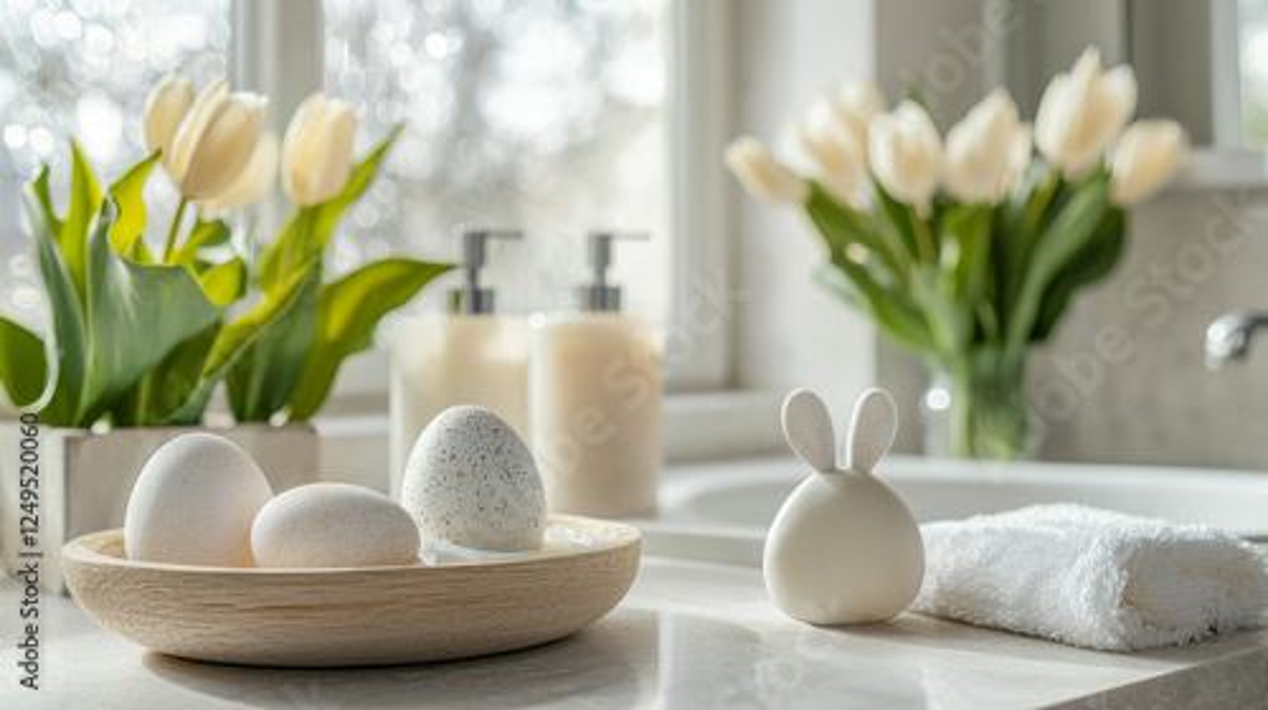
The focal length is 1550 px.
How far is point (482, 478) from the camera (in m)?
0.748
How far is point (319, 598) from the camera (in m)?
0.675
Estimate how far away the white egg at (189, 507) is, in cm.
72.6
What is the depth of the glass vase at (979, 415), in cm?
152.1
